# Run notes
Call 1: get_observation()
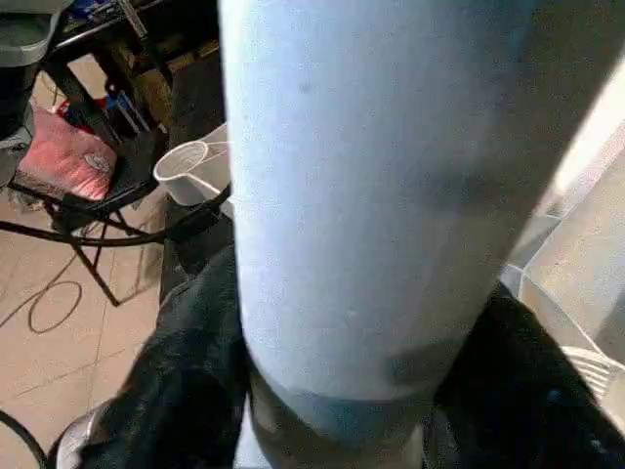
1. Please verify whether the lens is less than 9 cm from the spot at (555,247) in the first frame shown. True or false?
false
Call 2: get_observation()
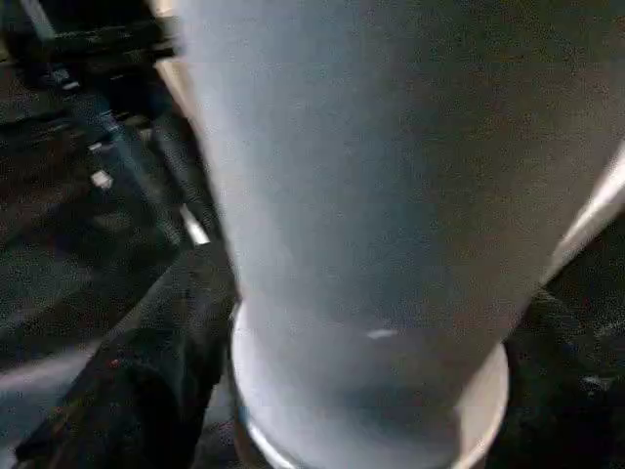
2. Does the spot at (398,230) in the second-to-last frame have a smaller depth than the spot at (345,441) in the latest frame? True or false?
true
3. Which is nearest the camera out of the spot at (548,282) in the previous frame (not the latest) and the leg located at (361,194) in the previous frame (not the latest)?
leg located at (361,194) in the previous frame (not the latest)
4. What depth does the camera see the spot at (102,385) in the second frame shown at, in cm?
6.3
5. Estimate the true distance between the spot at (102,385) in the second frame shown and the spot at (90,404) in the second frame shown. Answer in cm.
0.3
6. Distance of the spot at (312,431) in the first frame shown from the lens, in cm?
7.4
